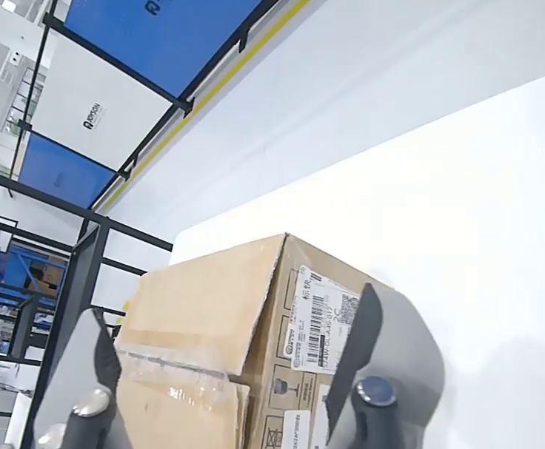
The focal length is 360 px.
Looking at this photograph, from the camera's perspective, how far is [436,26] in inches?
53.10

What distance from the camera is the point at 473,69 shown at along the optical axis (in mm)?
1166

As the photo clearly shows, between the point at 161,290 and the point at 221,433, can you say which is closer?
the point at 221,433

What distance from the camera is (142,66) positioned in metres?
2.438

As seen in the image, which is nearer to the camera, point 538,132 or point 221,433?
point 221,433

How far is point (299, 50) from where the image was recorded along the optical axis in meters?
2.030

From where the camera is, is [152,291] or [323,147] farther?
[323,147]

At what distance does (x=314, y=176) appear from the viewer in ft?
1.807

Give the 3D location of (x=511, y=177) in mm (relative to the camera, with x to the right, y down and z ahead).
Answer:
(210, -40, 333)

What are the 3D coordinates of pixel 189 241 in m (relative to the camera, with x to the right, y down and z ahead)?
(-0.194, 0.044, 0.821)

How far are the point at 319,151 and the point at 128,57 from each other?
1576mm

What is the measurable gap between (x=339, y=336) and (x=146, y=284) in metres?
0.280

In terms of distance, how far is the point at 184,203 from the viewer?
7.673 ft

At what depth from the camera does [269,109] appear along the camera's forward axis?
2012 millimetres

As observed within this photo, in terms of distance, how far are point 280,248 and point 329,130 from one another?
4.463 feet

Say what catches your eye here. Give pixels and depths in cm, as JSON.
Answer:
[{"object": "white printed label", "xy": [322, 330], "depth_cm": 29.5}]

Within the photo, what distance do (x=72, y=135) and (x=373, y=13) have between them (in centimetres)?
247.5

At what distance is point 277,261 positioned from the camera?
28.0 centimetres
